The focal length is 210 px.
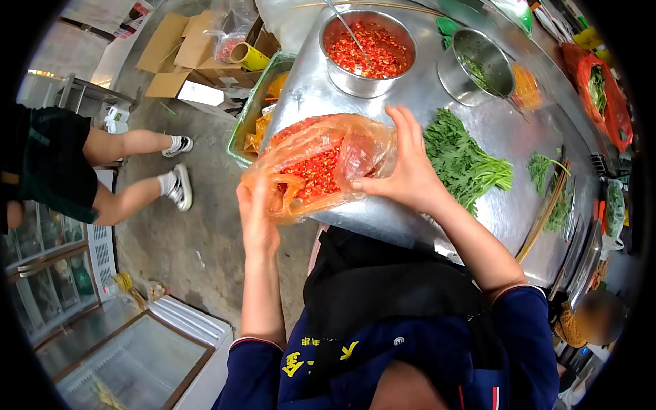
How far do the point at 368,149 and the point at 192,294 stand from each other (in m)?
1.531

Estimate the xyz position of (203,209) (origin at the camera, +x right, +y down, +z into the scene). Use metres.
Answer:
(-0.750, 0.028, 1.119)

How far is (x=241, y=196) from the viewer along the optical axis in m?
0.309

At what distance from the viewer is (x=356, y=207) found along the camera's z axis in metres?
0.372

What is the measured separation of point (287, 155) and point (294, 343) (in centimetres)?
25.7

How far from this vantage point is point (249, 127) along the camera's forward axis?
64.5 centimetres

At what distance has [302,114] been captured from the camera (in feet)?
1.184

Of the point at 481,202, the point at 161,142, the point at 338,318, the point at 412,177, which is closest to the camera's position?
the point at 338,318

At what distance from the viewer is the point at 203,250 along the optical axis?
1132mm

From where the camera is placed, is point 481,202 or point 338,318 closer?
point 338,318

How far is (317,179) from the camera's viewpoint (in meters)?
0.347

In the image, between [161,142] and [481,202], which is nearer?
[481,202]

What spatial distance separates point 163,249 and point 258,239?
4.703ft

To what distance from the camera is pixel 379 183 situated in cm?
25.3

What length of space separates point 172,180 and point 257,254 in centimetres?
98.9

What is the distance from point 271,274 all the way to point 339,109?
0.303 m

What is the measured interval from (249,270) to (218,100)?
82.8 centimetres

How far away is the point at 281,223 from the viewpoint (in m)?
0.331

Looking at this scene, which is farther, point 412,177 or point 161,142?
point 161,142

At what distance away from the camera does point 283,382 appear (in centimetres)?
15.0

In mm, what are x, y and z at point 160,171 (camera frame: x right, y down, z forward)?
(-1451, -297, 1397)

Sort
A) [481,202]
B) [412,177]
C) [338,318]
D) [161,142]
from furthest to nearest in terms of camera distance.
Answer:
[161,142] > [481,202] > [412,177] > [338,318]

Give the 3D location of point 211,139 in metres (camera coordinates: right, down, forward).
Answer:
(-0.664, -0.377, 1.046)
